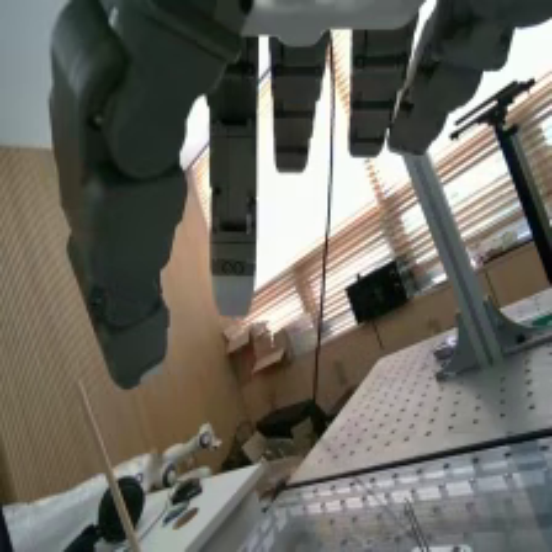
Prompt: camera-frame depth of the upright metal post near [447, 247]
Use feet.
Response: 1.5 ft

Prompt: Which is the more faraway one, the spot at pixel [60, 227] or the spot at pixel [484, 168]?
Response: the spot at pixel [60, 227]

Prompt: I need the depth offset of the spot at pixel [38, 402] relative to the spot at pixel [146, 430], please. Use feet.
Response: -1.7 ft

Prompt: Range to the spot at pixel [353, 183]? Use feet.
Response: 8.9 ft

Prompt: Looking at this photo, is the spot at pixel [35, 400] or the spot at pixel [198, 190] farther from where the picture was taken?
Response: the spot at pixel [198, 190]

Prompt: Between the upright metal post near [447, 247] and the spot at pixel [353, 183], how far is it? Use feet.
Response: 7.6 ft

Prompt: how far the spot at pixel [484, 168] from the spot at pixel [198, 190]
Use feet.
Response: 9.7 ft

